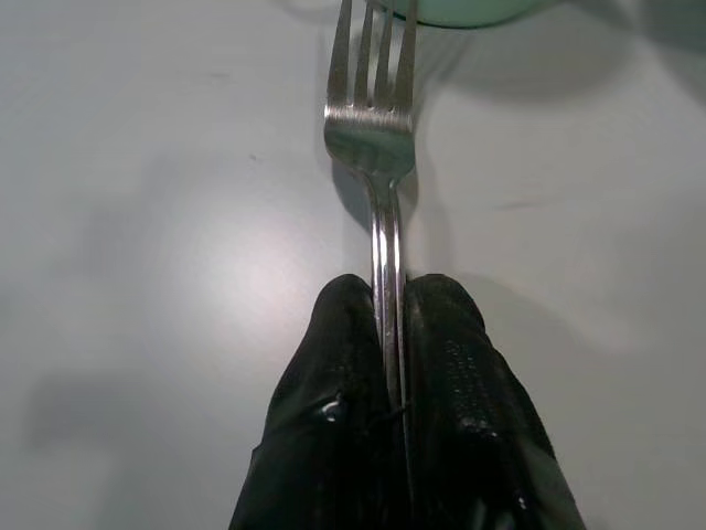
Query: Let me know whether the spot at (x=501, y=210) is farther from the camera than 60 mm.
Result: Yes
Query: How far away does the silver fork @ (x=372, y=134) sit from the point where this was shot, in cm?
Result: Approximately 11.7 cm
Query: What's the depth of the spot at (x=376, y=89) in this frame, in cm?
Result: Approximately 12.0 cm
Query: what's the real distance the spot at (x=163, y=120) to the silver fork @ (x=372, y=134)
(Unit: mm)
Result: Approximately 63 mm
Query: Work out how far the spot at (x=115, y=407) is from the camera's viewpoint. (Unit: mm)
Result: Approximately 98 mm
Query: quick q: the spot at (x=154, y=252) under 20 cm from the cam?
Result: Yes
